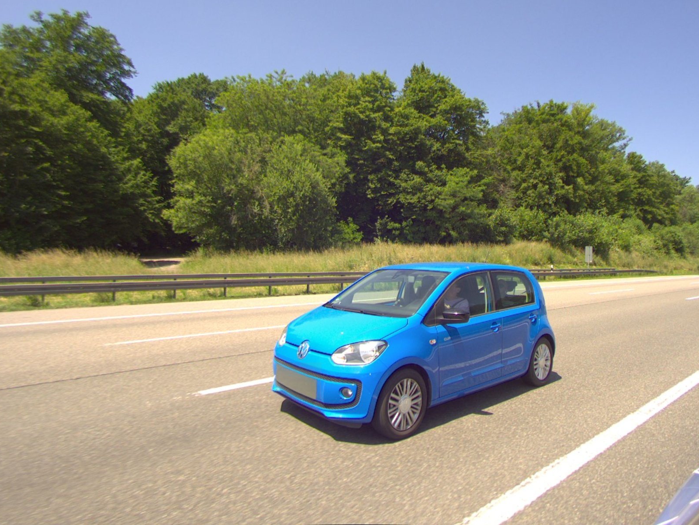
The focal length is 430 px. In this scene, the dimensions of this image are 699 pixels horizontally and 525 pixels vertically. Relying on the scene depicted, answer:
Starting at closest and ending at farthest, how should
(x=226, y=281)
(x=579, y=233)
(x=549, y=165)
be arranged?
(x=226, y=281)
(x=579, y=233)
(x=549, y=165)

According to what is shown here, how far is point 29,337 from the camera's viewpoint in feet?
28.0

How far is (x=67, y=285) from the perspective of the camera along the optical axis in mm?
14029

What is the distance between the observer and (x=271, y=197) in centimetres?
3218

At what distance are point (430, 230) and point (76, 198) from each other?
28.4 meters

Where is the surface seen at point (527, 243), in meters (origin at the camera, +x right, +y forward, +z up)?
(17.11, 41.32, 1.75)

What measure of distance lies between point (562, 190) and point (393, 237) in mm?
23925

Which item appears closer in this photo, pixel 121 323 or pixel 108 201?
pixel 121 323

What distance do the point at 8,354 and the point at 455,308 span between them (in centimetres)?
701

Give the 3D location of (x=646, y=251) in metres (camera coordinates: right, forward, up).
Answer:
(41.42, 59.46, 1.49)

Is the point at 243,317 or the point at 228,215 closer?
the point at 243,317

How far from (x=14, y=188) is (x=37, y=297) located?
1535 cm

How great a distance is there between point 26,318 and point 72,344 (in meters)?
5.07

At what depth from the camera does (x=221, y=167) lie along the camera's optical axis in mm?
32784

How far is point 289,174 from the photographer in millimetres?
34667

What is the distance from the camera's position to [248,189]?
3388 centimetres

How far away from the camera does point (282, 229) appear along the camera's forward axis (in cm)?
3238

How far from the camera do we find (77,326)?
10.0m

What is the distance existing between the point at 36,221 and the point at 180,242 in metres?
36.3

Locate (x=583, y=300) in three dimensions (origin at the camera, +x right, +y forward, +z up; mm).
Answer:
(9259, 16973, -1436)

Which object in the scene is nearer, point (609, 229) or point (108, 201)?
point (108, 201)

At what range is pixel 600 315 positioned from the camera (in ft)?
39.0

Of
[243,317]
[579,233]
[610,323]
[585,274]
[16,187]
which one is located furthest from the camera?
[579,233]
